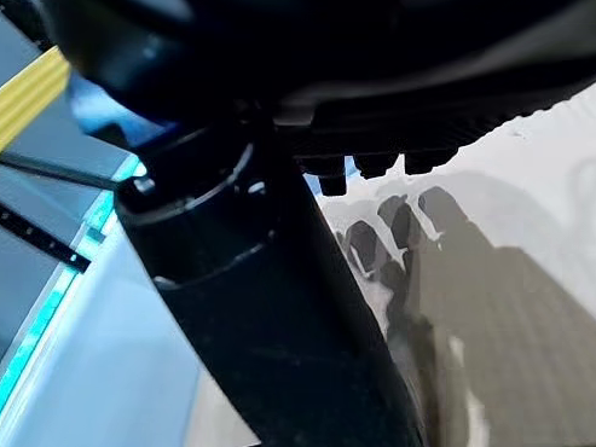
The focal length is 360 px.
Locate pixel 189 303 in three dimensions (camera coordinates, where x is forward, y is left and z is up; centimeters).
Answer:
(5.7, 1.7, -1.2)

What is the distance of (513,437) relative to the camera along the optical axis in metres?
0.106

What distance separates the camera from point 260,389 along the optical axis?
6.5 centimetres

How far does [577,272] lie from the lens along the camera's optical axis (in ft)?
0.402

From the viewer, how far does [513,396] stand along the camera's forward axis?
112 millimetres

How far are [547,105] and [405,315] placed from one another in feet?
0.378

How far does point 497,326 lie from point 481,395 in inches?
1.01

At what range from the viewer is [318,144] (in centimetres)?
7.2

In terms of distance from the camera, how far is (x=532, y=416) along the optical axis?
106 mm

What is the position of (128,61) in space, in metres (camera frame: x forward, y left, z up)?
(0.051, 0.022, 0.021)

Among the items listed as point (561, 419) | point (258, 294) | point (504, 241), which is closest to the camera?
point (258, 294)

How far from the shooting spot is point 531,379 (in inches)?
4.41

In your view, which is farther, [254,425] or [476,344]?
[476,344]

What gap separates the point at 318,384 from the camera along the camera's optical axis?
65 millimetres

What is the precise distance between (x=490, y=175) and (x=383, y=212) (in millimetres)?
58

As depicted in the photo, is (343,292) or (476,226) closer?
(343,292)

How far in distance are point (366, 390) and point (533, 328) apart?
0.284 feet

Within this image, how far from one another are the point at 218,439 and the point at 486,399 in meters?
0.132

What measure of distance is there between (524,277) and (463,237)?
33 millimetres

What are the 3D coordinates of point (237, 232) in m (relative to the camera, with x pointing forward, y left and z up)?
(0.055, 0.009, -0.001)

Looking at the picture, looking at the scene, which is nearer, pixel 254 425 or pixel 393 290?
pixel 254 425

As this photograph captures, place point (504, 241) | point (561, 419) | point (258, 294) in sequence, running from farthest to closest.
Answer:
point (504, 241) → point (561, 419) → point (258, 294)

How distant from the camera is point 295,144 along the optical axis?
71 mm
